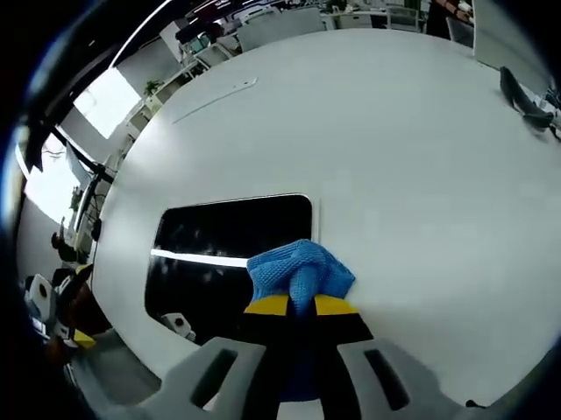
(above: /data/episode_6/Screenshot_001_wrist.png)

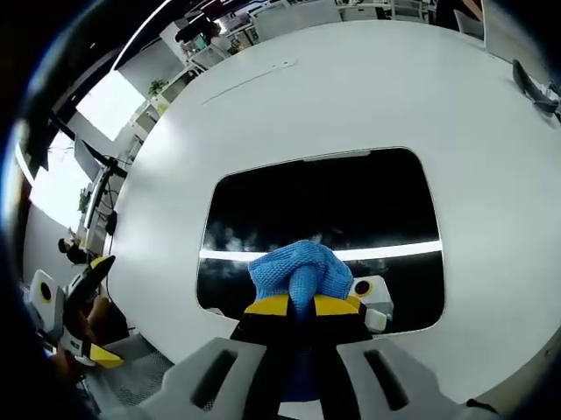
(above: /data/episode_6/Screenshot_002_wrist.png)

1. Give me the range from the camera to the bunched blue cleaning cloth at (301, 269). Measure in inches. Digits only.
4.1
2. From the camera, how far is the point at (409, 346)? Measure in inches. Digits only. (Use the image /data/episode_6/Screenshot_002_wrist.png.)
3.5
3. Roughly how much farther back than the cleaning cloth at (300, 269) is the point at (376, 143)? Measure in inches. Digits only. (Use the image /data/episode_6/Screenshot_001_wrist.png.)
2.8
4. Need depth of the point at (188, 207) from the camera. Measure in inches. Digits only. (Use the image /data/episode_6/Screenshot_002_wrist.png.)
9.4
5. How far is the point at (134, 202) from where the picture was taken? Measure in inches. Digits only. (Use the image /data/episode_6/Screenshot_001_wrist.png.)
12.2
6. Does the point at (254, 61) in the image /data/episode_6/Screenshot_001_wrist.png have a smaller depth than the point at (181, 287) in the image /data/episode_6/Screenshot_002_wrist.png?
no
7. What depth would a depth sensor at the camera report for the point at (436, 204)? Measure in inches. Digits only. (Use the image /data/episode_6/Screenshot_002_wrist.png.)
4.8
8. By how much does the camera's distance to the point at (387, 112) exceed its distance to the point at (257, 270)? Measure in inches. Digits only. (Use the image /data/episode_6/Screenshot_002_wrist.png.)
2.7
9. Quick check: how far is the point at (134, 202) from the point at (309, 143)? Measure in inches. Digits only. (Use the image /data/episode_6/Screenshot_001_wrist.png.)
15.7
